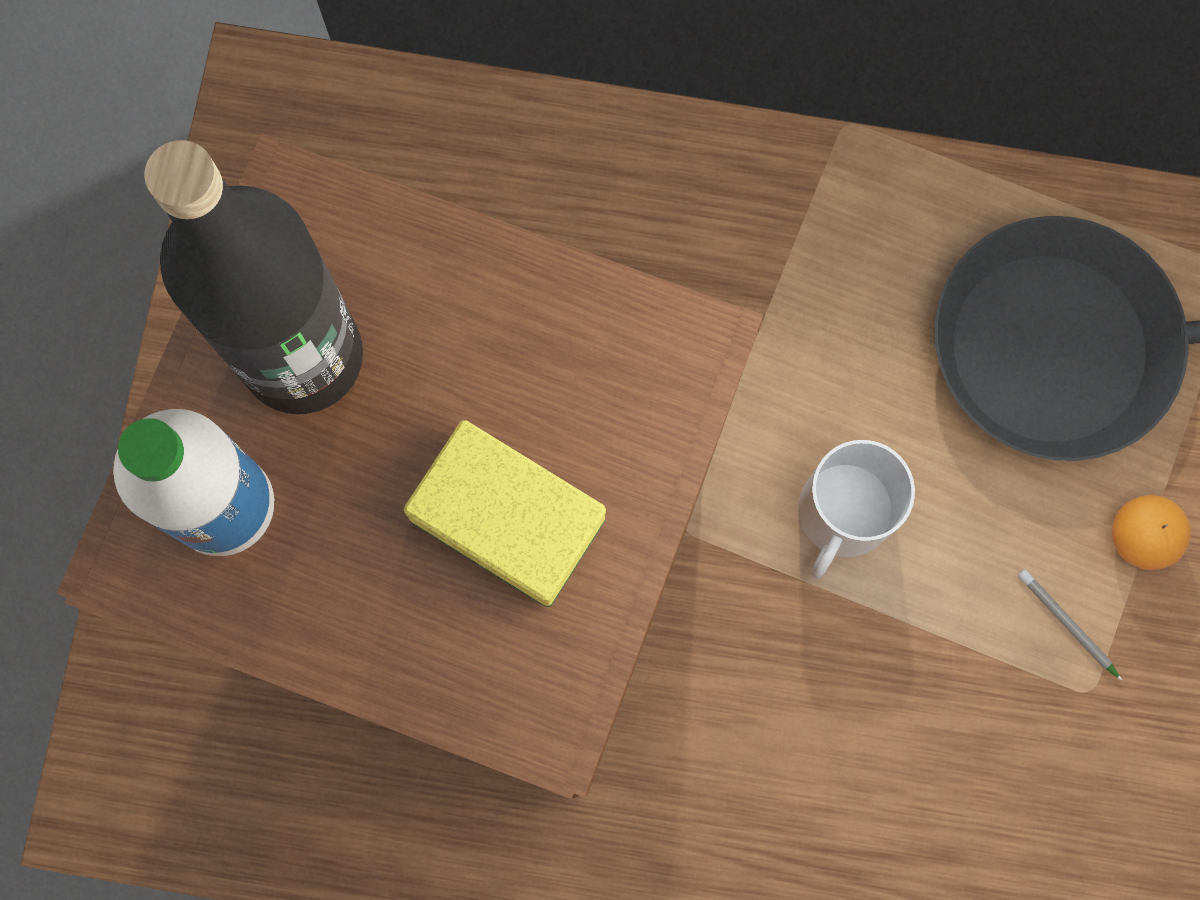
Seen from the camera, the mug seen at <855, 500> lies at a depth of 1.56 m.
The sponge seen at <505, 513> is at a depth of 0.95 m.
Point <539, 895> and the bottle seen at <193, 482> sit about 0.76 m from each other.
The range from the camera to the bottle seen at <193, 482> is 0.85 m.
